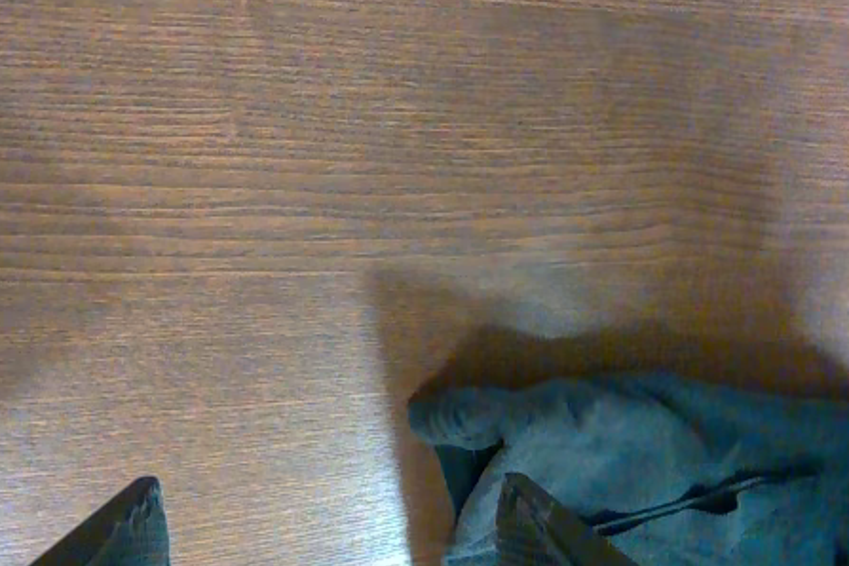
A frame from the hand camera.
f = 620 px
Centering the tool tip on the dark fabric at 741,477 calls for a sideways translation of 0.192 m to the right.
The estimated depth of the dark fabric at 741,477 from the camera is 0.288 m.
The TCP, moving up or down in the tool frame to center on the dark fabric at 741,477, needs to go 0.134 m down.
